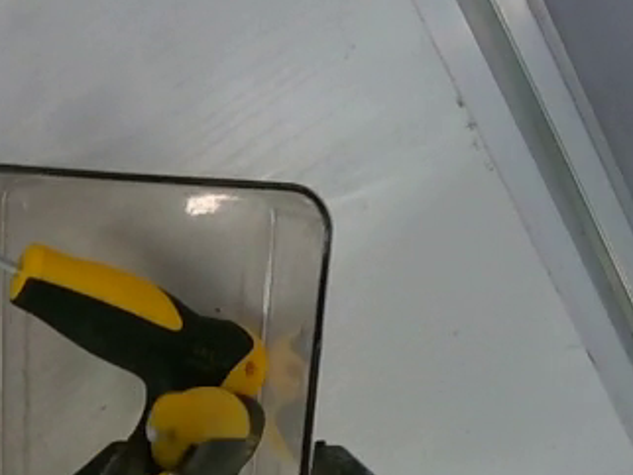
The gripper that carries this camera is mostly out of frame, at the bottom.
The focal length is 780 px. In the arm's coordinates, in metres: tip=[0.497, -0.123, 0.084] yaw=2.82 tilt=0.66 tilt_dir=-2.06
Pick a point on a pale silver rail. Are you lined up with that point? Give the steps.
Pale silver rail: pixel (584, 179)
Spot straight below the gripper: (205, 410)
Gap right in the image ≈ 0.119 m
Gap up in the image ≈ 0.054 m
Image right, in the arm's axes = (cos(yaw), sin(yaw)) = (cos(2.82), sin(2.82)) = (-0.949, 0.316)
Image up, in the arm's axes = (-sin(yaw), cos(yaw)) = (-0.316, -0.949)
Move = gap right × image right + gap up × image up = 0.119 × (-0.949, 0.316) + 0.054 × (-0.316, -0.949) = (-0.130, -0.014) m
Target = tip + move = (0.497, -0.123) + (-0.130, -0.014) = (0.367, -0.137) m
Length of the move = √((-0.130)² + (-0.014)²) = 0.131 m
Lined up (within 0.02 m)? 0.131 ≥ 0.02, so no
